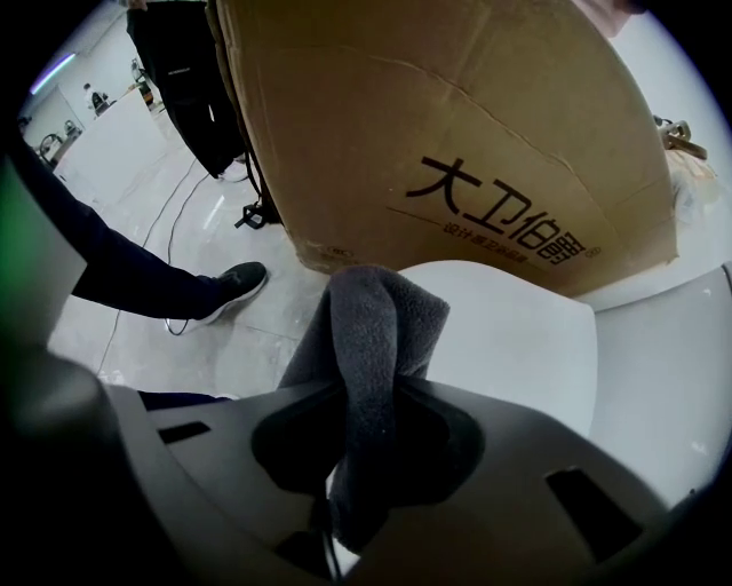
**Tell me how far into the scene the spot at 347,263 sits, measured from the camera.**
About 44.8 cm.

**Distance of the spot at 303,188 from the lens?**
About 22.9 cm.

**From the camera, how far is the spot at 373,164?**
About 17.8 cm.

